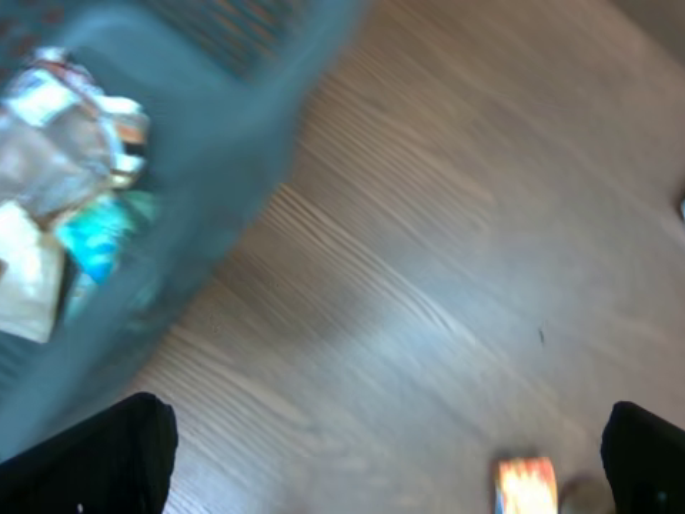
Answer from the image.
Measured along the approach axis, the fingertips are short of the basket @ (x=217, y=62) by 0.378 meters.
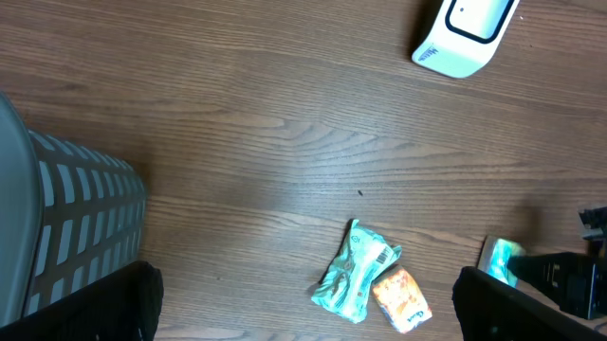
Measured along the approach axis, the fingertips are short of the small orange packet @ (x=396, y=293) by 0.221 meters.
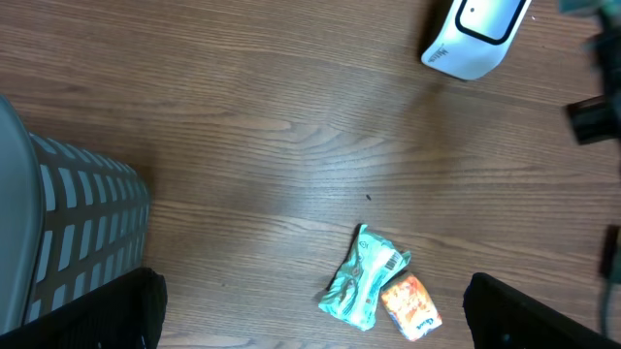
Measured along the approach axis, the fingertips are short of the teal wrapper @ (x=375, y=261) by 0.238 meters.
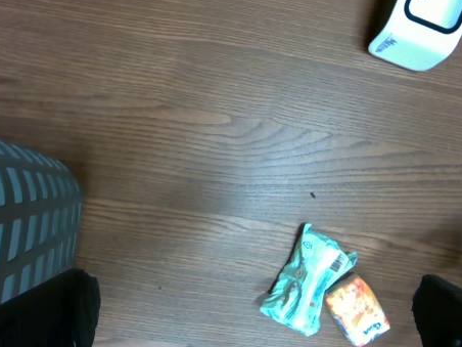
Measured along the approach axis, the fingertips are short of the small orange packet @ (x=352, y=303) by 0.222 meters.
